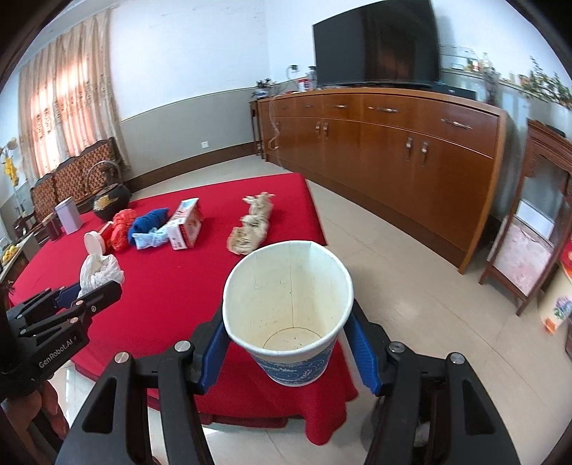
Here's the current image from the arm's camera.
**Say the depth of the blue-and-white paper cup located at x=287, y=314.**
14.5 centimeters

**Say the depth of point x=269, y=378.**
22.3 centimeters

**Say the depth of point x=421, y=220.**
95.2 centimeters

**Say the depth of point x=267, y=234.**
35.9 centimeters

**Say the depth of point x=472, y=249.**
71.3 centimeters

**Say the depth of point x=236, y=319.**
10.7 centimeters

